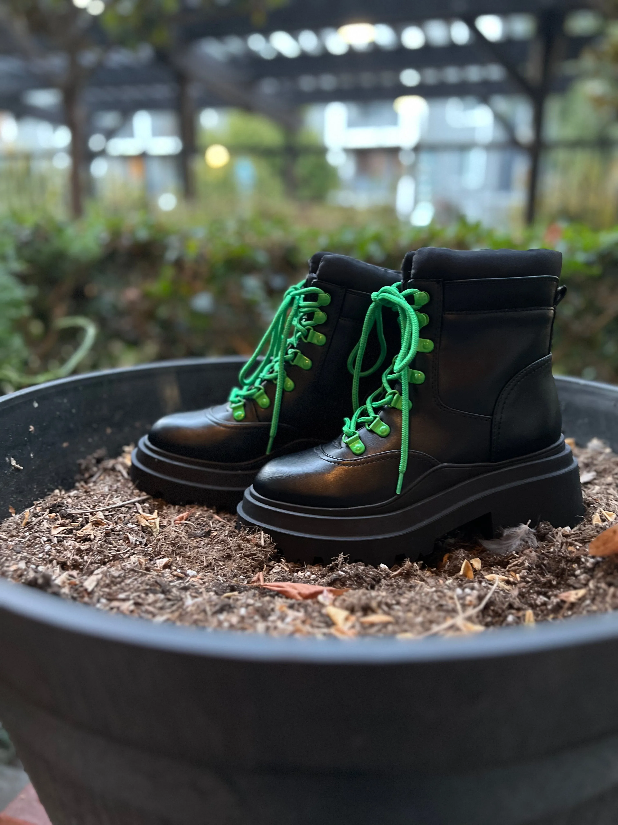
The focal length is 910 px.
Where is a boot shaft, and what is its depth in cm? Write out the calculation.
Position in the image: (485, 352)
Edges: (482, 459), (488, 250)
Apparent size = √((488 - 482)² + (459 - 250)²) = 209 px
Real size ≈ 16.4 cm
Distance from the camera = focal length × real size / apparent size = 910 × 16.4 / 209 = 71.4 cm
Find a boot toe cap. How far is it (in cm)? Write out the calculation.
Position in the image: (317, 480)
Edges: (256, 477), (380, 485)
Apparent size = √((380 - 256)² + (485 - 477)²) = 124 px
Real size ≈ 9.8 cm
Distance from the camera = focal length × real size / apparent size = 910 × 9.8 / 124 = 71.9 cm
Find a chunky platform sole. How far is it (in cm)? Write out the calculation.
Position in the image: (426, 516)
Edges: (241, 523), (579, 488)
Apparent size = √((579 - 241)² + (523 - 488)²) = 340 px
Real size ≈ 27.3 cm
Distance from the camera = focal length × real size / apparent size = 910 × 27.3 / 340 = 73.1 cm
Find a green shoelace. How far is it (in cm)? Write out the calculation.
Position in the image: (392, 372)
Edges: (397, 494), (404, 290)
Apparent size = √((404 - 397)² + (494 - 290)²) = 204 px
Real size ≈ 16.2 cm
Distance from the camera = focal length × real size / apparent size = 910 × 16.2 / 204 = 72.3 cm
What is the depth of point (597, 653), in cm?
49.5
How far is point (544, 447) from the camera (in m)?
0.759
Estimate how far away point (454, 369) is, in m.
0.709
